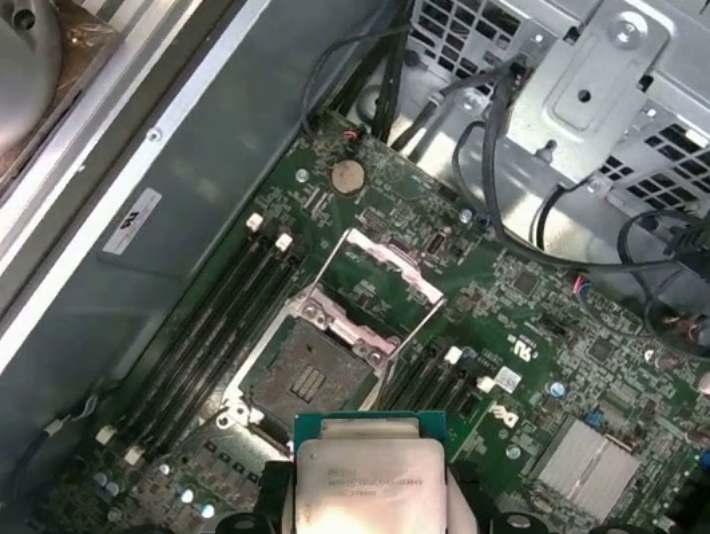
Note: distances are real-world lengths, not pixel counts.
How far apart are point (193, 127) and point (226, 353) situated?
15.5 cm

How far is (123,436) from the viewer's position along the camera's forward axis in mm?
294

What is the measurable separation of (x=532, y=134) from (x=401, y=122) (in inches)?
4.64

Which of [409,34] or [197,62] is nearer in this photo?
[197,62]

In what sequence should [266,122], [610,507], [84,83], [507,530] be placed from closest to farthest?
[507,530] → [266,122] → [610,507] → [84,83]

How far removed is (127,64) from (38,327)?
0.240m

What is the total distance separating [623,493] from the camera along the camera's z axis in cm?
30.6

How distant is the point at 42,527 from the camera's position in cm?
29.6

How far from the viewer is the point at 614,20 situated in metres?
0.245

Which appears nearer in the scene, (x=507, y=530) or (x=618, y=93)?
(x=507, y=530)

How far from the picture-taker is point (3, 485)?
9.72 inches

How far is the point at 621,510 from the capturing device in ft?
1.001

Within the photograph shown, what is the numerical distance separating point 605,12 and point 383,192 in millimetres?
142

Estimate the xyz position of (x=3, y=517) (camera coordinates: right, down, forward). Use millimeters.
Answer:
(-174, 124, 252)

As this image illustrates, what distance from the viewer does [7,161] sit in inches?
13.13

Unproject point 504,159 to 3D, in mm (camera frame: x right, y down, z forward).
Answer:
(94, -67, 338)

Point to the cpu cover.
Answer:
(387,272)

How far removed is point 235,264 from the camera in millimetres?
313
